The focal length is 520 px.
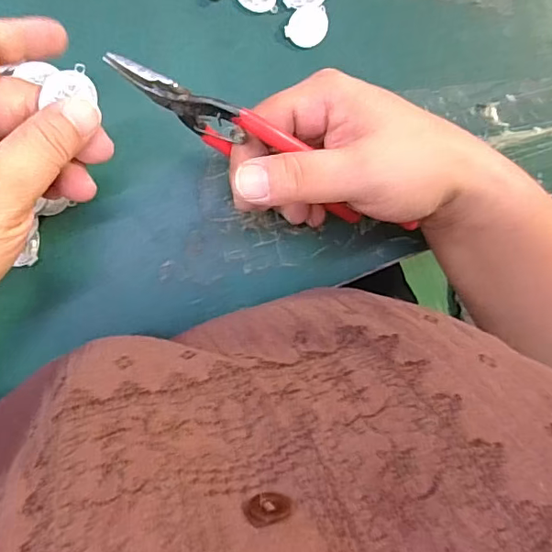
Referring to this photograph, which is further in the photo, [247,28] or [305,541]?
[247,28]

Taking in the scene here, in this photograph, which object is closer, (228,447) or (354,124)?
(228,447)

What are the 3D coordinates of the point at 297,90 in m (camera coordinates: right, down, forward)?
(0.009, -0.083, 0.225)

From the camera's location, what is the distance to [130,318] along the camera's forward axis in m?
0.277

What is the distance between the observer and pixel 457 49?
0.308m

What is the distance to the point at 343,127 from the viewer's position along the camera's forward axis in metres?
0.220

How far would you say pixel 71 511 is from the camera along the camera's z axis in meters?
0.158

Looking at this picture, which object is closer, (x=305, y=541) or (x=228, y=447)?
(x=305, y=541)

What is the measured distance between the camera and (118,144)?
271 mm

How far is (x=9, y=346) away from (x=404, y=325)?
195 mm

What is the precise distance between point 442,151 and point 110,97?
0.172 meters

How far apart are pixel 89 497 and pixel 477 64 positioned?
0.303 meters

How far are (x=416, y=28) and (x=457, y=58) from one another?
3.0 cm

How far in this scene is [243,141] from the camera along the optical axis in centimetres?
23.1

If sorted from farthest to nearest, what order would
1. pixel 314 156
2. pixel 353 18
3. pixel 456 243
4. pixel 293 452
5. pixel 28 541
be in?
pixel 353 18 → pixel 456 243 → pixel 314 156 → pixel 293 452 → pixel 28 541

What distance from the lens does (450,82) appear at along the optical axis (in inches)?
12.16

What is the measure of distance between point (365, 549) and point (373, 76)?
24.3 cm

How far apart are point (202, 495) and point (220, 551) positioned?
0.018m

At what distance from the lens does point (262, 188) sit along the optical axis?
0.689 ft

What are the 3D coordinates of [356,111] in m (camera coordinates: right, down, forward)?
(0.034, -0.070, 0.215)

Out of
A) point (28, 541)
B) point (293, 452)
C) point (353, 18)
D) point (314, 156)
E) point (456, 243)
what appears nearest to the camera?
point (28, 541)

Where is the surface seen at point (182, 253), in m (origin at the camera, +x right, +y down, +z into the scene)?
(-0.051, -0.013, 0.278)

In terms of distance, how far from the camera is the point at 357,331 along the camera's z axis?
0.225m
